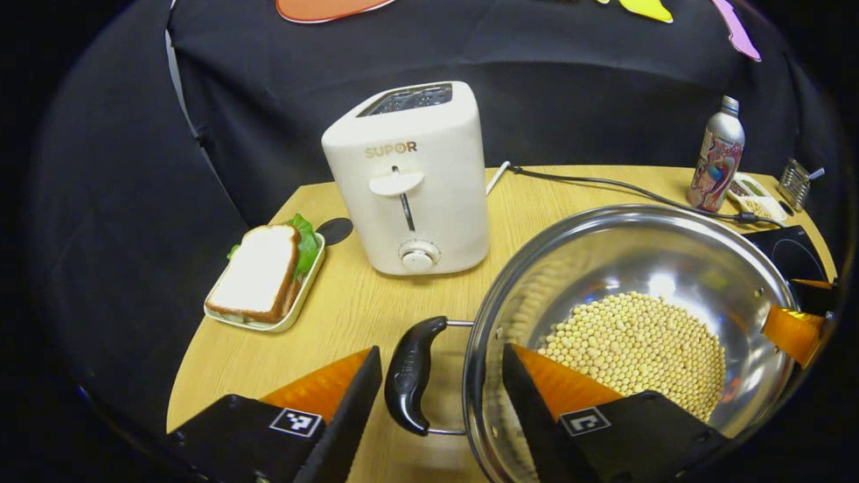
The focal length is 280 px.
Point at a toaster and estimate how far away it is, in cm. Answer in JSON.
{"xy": [408, 177], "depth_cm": 18.5}
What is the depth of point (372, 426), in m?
0.150
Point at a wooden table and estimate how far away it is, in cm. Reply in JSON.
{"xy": [345, 308], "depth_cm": 24.4}
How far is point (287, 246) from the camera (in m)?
0.265
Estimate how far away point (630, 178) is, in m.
0.368
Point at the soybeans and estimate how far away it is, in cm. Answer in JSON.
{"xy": [638, 352], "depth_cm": 15.0}
